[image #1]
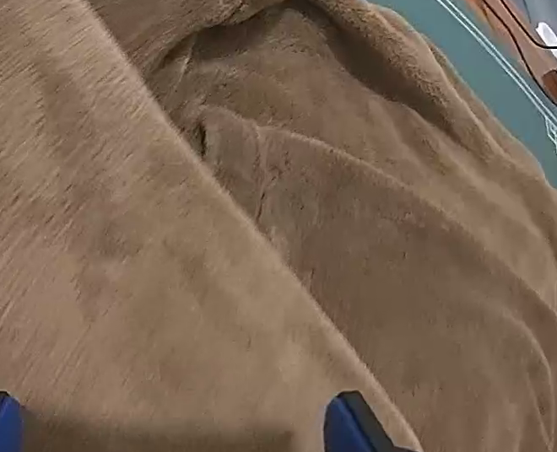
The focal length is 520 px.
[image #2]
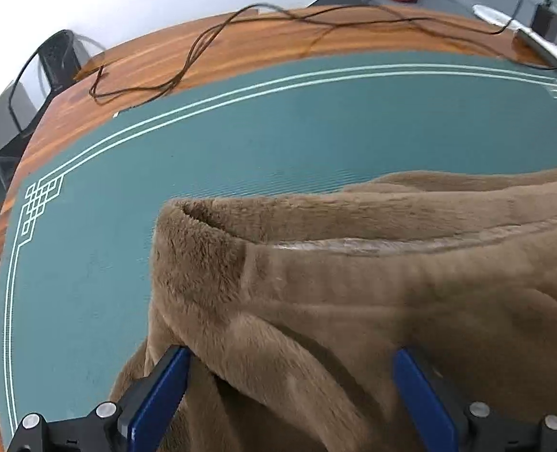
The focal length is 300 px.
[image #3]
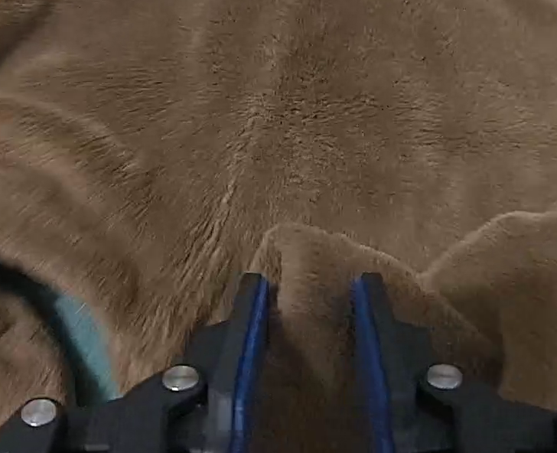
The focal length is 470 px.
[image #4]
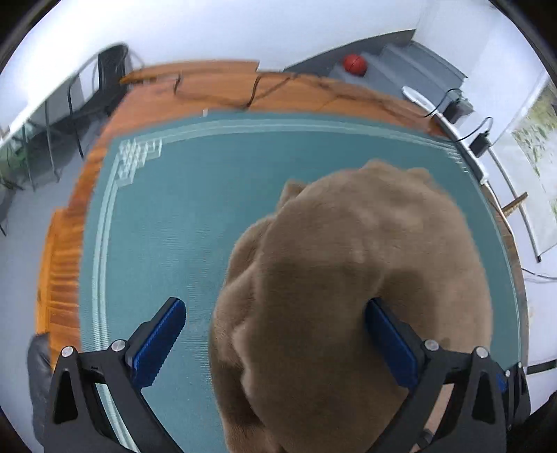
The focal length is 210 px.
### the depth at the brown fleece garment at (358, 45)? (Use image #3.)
The depth is 16.0 cm.

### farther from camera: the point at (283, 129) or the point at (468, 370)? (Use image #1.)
The point at (468, 370) is the farther one.

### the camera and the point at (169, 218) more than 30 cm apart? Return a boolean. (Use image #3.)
false

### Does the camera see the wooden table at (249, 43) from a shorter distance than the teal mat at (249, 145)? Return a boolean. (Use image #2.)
false

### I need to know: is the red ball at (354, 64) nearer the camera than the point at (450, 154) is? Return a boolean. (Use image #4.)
false

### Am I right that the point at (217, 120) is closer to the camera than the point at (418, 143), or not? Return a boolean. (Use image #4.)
true

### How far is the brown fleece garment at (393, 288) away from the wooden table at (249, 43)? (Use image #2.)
Best guess: 32.6 cm.

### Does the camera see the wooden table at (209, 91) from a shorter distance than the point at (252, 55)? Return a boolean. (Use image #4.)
true

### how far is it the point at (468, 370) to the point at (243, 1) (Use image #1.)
Around 23.5 cm, point to point.

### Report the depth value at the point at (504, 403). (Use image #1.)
It's 30.7 cm away.

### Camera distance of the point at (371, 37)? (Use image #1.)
It's 28.2 cm away.

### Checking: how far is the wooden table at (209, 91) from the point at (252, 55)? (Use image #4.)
It comes to 131.3 cm.

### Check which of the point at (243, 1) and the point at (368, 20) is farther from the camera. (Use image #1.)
the point at (368, 20)

